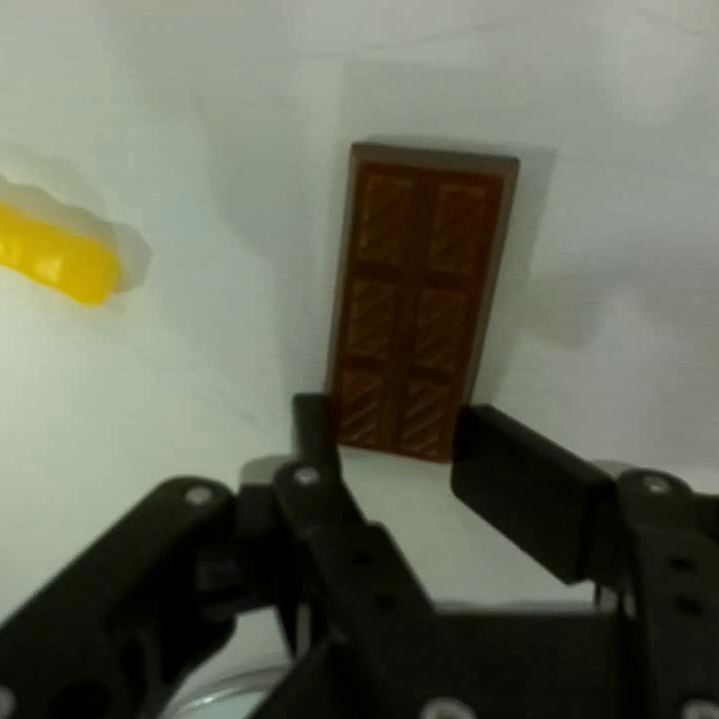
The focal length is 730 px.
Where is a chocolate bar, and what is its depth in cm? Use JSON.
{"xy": [419, 291], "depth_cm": 14.8}
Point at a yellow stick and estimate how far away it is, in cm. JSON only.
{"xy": [7, 238], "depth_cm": 16.9}
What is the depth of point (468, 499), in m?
0.16
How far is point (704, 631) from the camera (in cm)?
8.1
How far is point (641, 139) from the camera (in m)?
0.14
